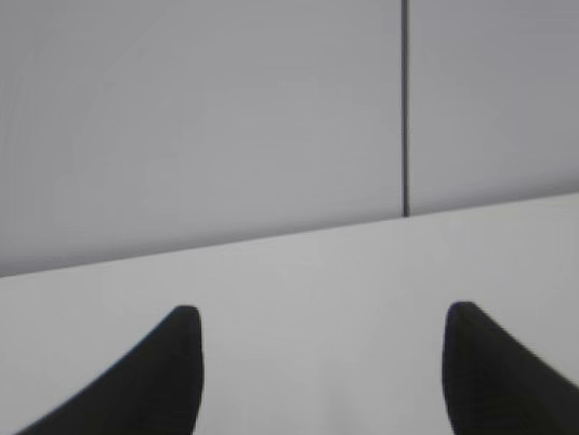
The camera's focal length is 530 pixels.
**Question:** Is pixel 482,241 farther from the camera than pixel 178,432? Reply YES or NO.
**Answer:** YES

**Question:** Is pixel 214,70 farther from the camera than pixel 220,407? Reply YES or NO.
**Answer:** YES

**Question:** Is pixel 336,165 farther from the camera than pixel 227,1? Reply YES or NO.
**Answer:** YES

**Question:** Please estimate how far pixel 227,1 lies from pixel 220,407. (Unit: inches)
**Answer:** about 10.7 in

**Question:** How far does the camera sit from pixel 240,115? (Unit: inches)
**Answer:** about 16.9 in

